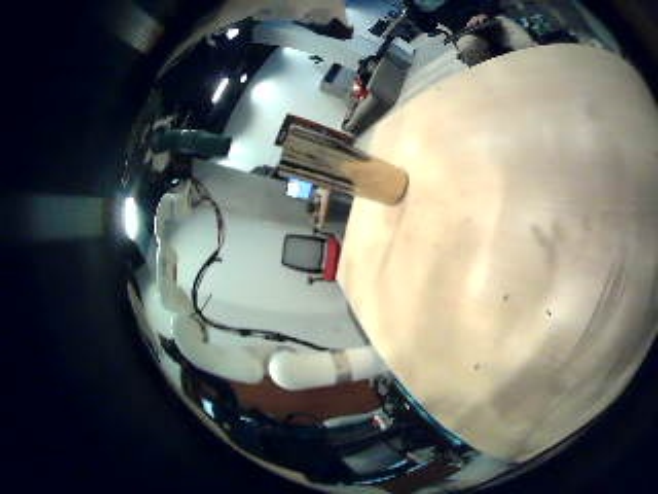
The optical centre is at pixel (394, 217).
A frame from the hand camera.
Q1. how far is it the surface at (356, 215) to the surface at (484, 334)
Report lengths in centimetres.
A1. about 55.5 cm

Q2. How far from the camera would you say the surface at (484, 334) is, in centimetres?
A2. about 15.8 cm

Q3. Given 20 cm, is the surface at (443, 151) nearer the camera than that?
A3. nope

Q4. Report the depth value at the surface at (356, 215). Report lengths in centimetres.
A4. about 61.0 cm

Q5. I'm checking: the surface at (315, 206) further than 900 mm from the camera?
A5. yep

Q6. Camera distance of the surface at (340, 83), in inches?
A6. about 103.1 in

